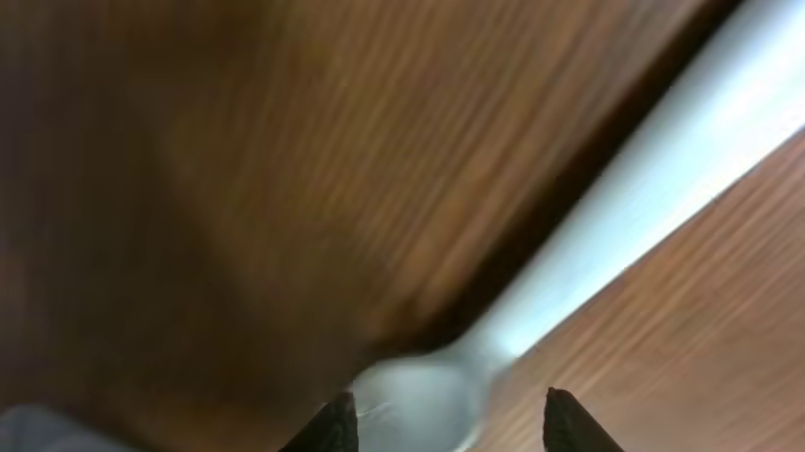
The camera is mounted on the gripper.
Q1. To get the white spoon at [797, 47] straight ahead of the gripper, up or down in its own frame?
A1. up

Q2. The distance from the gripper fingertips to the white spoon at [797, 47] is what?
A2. roughly 91 millimetres

